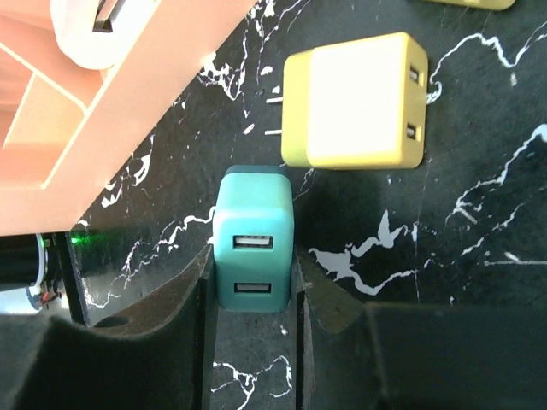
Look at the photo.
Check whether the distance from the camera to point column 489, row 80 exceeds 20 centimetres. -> nope
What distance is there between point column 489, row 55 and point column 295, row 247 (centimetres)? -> around 8.9 centimetres
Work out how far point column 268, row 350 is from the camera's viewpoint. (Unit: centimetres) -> around 17.9 centimetres
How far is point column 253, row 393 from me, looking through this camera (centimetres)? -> around 18.7 centimetres
